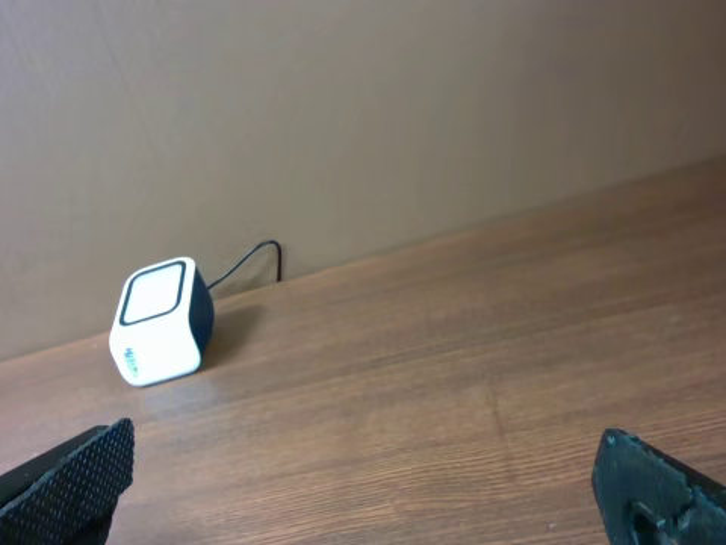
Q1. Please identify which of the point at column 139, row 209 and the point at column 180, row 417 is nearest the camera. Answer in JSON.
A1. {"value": "point at column 180, row 417"}

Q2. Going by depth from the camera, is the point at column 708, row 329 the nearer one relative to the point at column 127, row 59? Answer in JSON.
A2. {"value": true}

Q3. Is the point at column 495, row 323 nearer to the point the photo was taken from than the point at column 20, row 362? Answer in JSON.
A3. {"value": true}

